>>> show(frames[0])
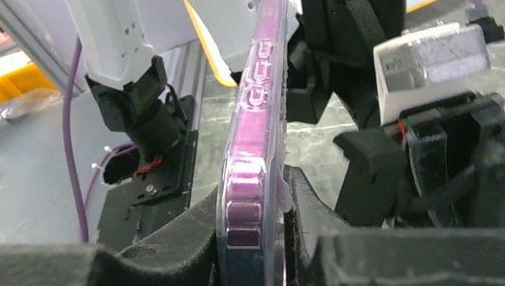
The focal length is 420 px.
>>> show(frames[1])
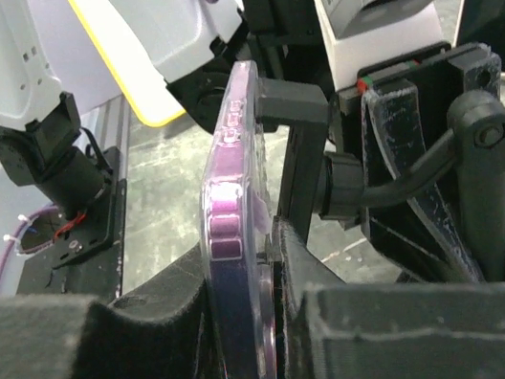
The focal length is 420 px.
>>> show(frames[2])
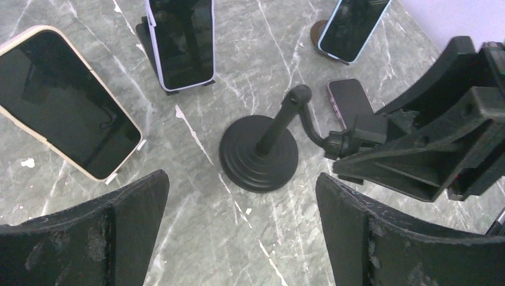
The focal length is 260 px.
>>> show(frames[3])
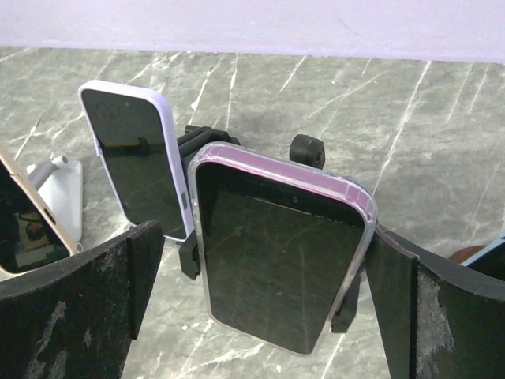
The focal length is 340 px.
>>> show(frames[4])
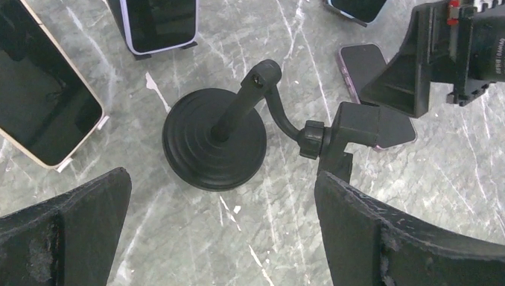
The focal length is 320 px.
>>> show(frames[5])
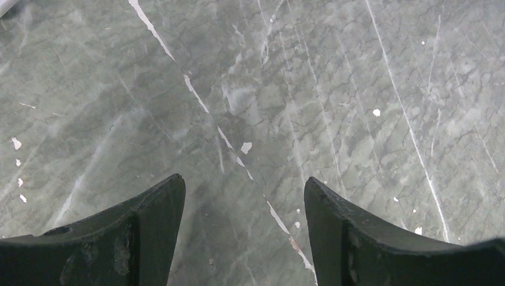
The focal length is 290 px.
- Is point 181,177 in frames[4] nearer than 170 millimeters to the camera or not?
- no
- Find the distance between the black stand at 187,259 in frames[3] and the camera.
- 181 millimeters
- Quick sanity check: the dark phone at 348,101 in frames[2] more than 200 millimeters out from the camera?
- yes
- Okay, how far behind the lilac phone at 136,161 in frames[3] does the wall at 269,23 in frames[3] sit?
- 131 millimeters
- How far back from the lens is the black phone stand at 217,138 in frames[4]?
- 325 millimeters
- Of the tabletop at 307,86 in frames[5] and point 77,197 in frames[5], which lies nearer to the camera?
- point 77,197 in frames[5]
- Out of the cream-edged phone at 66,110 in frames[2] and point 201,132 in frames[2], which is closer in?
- the cream-edged phone at 66,110 in frames[2]
